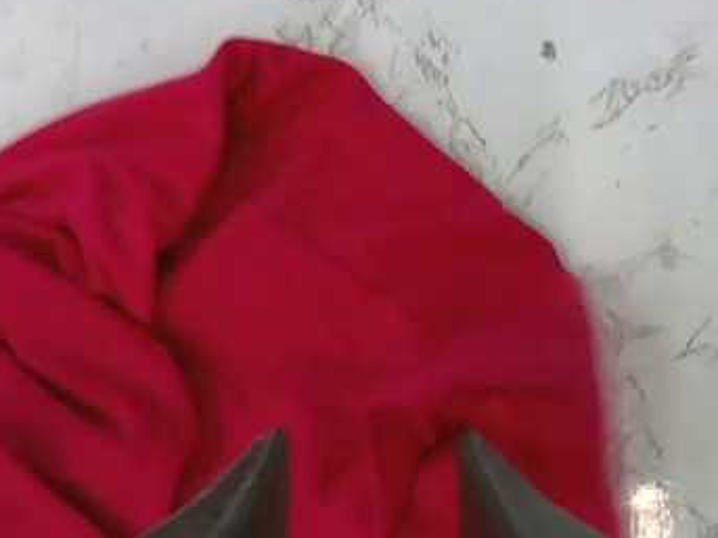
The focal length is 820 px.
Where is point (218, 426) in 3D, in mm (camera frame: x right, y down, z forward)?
(-45, 51, 263)

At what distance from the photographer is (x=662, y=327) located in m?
0.25

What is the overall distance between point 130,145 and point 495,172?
0.12 metres

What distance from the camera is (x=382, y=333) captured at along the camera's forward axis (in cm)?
25.8

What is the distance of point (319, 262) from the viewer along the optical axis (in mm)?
263

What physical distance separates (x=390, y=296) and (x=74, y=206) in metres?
0.10

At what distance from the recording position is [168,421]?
257 millimetres

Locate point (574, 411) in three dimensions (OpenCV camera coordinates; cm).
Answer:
(6.0, 4.0, 22.4)

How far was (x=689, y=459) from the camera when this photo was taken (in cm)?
23.9

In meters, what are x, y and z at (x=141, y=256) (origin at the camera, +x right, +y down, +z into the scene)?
(-0.068, -0.004, 0.260)

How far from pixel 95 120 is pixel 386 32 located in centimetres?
10.3

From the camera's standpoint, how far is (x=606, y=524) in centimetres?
22.8

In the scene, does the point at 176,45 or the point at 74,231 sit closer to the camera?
the point at 74,231

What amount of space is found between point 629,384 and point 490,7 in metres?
0.13

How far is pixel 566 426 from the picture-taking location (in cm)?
22.4

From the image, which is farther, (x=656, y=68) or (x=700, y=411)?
(x=656, y=68)

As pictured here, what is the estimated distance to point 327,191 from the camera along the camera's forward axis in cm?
26.3

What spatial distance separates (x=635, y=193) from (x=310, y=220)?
103 millimetres

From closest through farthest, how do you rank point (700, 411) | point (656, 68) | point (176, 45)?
point (700, 411)
point (656, 68)
point (176, 45)

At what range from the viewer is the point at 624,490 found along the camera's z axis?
0.792ft

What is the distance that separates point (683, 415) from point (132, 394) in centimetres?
17.0

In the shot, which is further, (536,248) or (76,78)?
(76,78)

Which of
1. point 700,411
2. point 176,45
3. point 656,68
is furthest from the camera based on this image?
point 176,45
